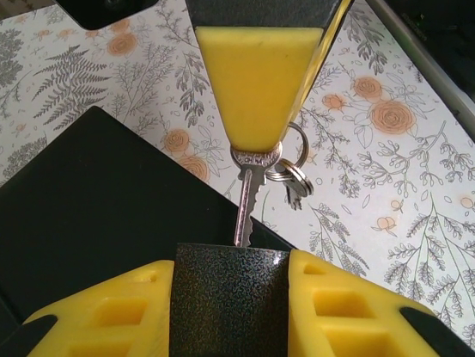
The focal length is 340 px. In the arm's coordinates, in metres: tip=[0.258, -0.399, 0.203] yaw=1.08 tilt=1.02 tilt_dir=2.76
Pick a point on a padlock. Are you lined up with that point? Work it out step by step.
Padlock: at (233, 310)
Going straight down, the gripper lands at: (226, 273)
Gap right in the picture ≈ 0.003 m
Gap up in the picture ≈ -0.011 m
Picture right, in the arm's axes = (cos(yaw), sin(yaw)) = (cos(1.08), sin(1.08)) = (0.471, 0.882)
Picture up, in the arm's axes = (-sin(yaw), cos(yaw)) = (-0.882, 0.471)
Move = gap right · picture right + gap up · picture up = 0.003 · (0.471, 0.882) + (-0.011) · (-0.882, 0.471) = (0.011, -0.003) m
New position = tip + move = (0.258, -0.399) + (0.011, -0.003) = (0.269, -0.402) m
Length of the move = √(0.011² + (-0.003)²) = 0.011 m
Lined up (within 0.02 m)? 0.011 < 0.02, so yes
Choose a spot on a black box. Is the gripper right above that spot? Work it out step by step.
Black box: at (71, 202)
Going straight down, the gripper lands at: (226, 273)
Gap right in the picture ≈ -0.057 m
Gap up in the picture ≈ 0.028 m
Picture right, in the arm's axes = (cos(yaw), sin(yaw)) = (cos(1.08), sin(1.08)) = (0.471, 0.882)
Picture up, in the arm's axes = (-sin(yaw), cos(yaw)) = (-0.882, 0.471)
Move = gap right · picture right + gap up · picture up = -0.057 · (0.471, 0.882) + 0.028 · (-0.882, 0.471) = (-0.052, -0.037) m
New position = tip + move = (0.258, -0.399) + (-0.052, -0.037) = (0.206, -0.436) m
Length of the move = √((-0.052)² + (-0.037)²) = 0.064 m
Lined up (within 0.02 m)? 0.064 ≥ 0.02, so no
